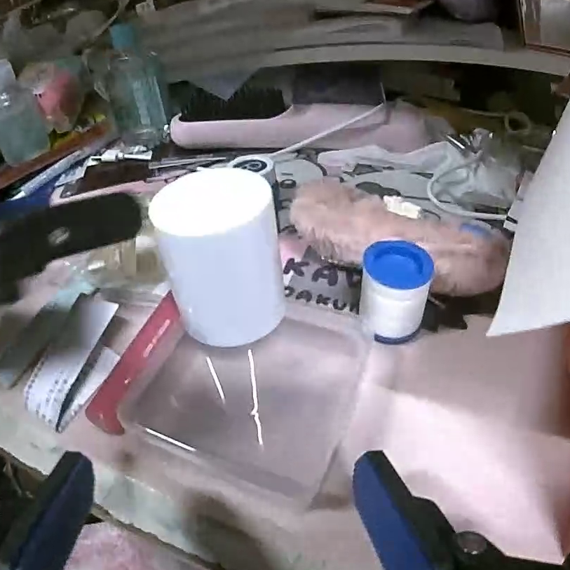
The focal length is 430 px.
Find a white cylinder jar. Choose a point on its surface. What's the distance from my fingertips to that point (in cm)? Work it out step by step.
Where the fingertips would meet: pixel (228, 461), depth ≈ 12.9 cm
White cylinder jar: pixel (219, 261), depth ≈ 12.5 cm
Ahead = object depth − fingertip depth = 12.5 − 12.9 = -0.4 cm
Right of the fingertips ≈ -0.3 cm
Down from the fingertips ≈ -6.0 cm
Total distance = √(ahead² + right² + down²) = √((-0.4)² + (-0.3)² + (-6.0)²) = 6.0 cm
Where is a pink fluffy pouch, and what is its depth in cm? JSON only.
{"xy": [394, 233], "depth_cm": 17.6}
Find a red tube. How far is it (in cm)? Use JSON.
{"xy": [134, 366], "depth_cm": 17.0}
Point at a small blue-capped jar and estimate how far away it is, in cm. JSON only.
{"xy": [394, 292], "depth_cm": 15.4}
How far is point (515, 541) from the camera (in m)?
0.113
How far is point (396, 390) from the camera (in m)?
0.161
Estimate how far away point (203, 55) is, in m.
0.302
